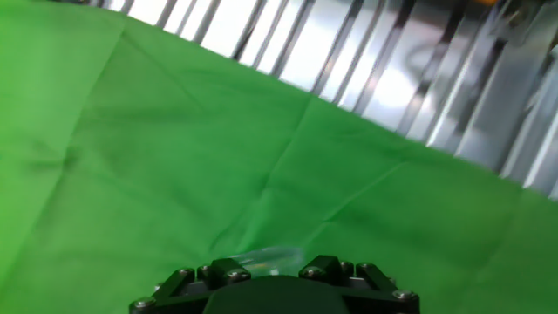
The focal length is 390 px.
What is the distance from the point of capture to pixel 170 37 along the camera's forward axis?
353 mm

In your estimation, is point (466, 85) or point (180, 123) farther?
point (180, 123)

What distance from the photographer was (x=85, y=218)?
353 millimetres

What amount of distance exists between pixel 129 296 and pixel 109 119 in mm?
157

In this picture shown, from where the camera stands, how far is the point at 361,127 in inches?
12.73

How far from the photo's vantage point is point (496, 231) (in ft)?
0.978

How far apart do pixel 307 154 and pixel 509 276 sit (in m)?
0.177

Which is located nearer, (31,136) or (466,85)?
(466,85)

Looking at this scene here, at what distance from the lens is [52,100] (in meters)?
0.366

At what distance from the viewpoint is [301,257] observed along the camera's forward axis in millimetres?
322

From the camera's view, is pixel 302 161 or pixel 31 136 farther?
pixel 31 136

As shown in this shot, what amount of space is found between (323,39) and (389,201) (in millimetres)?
147

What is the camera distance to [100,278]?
1.136ft

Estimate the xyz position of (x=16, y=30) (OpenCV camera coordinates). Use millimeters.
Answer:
(-256, -118, 379)

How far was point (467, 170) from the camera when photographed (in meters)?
0.306

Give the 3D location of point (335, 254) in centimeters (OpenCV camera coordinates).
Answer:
(4.3, 8.2, 31.9)

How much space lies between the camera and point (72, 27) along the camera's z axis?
14.48 inches

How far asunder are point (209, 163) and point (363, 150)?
13.1 centimetres

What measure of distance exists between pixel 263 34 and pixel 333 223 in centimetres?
17.4

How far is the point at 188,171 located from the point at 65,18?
0.616 feet

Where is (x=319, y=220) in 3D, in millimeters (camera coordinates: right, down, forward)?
(31, 55, 322)
